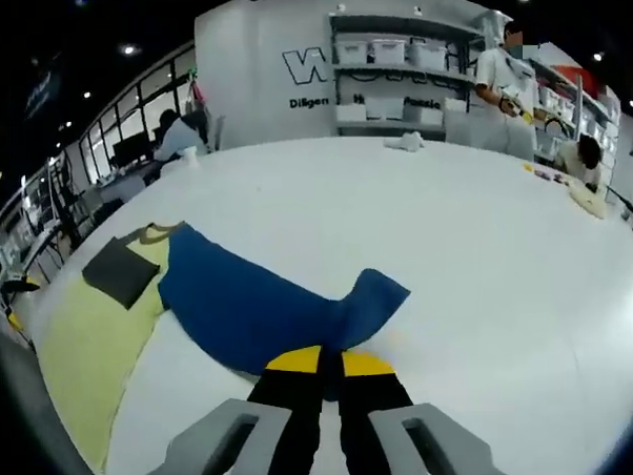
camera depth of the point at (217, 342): 18.2 centimetres
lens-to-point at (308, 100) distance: 224.8 centimetres
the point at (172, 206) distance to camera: 49.4 centimetres
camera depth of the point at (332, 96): 170.6 centimetres
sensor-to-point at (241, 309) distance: 21.3 centimetres
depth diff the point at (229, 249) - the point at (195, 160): -62.7 centimetres
